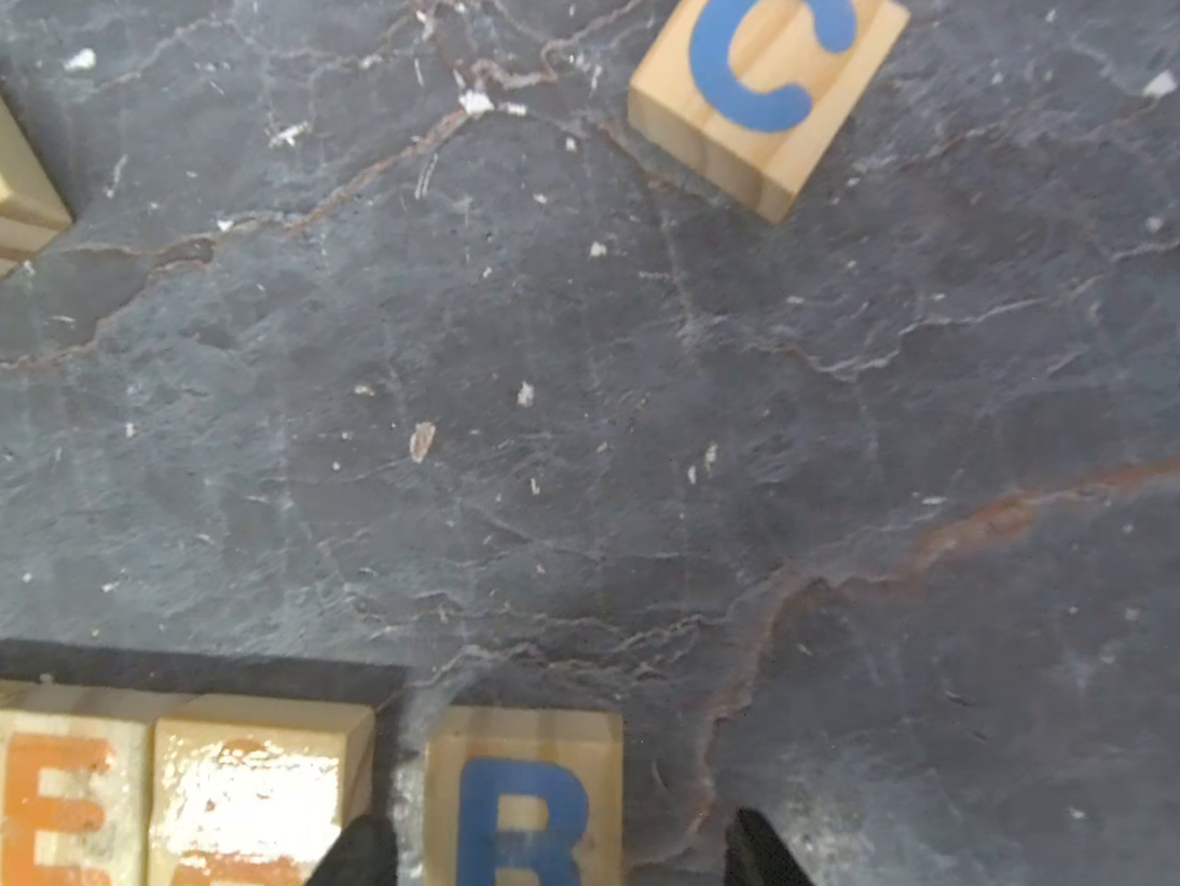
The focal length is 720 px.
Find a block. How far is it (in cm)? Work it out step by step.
Pixel: (526, 772)
Edges: (425, 833), (621, 839)
Size in the image = √((621 - 425)² + (839 - 833)²) = 196 px
Physical size ≈ 2.9 cm
Depth = focal length · physical size / size in the image = 720 · 2.9 / 196 = 10.7 cm
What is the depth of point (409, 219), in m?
0.126
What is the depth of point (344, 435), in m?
0.126
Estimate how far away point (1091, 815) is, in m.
0.115
